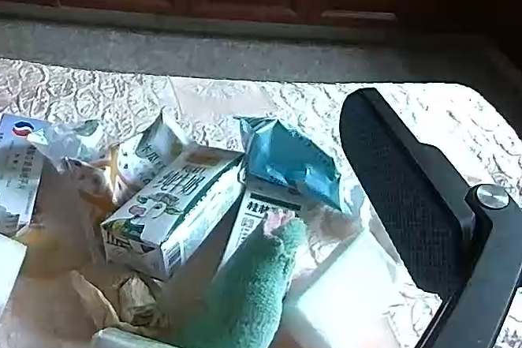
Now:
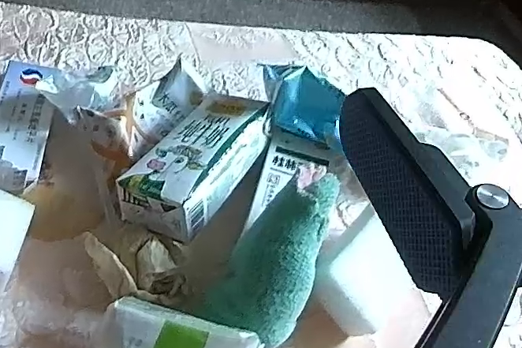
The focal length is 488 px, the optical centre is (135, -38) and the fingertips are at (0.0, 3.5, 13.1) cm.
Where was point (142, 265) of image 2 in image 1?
[123, 300]
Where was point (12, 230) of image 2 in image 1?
[5, 267]
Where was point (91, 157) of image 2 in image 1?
[78, 203]
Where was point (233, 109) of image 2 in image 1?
[209, 159]
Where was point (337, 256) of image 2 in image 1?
[305, 291]
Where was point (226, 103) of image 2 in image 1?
[203, 154]
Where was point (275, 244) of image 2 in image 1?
[244, 281]
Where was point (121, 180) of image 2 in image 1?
[105, 224]
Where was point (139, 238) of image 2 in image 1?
[121, 276]
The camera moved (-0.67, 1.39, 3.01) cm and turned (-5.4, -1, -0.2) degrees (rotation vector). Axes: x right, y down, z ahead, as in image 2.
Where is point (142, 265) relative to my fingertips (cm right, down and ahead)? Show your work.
In image 1: (123, 300)
Lens distortion: too large to triangulate
Estimated depth ≈ 22.5 cm
Right of the camera ≈ 0.4 cm
Down from the camera ≈ 16.3 cm
From the fingertips = (right, down, depth) − fingertips = (0.4, 16.3, 22.5) − (0.0, 3.5, 13.1) = (0.4, 12.8, 9.4) cm
Between the fingers? no
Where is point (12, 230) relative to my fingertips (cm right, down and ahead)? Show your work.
In image 1: (5, 267)
Lens distortion: too large to triangulate
Estimated depth ≈ 23.5 cm
Right of the camera ≈ -6.8 cm
Down from the camera ≈ 14.8 cm
From the fingertips = (right, down, depth) − fingertips = (-6.8, 14.8, 23.5) − (0.0, 3.5, 13.1) = (-6.8, 11.3, 10.4) cm
Between the fingers? no
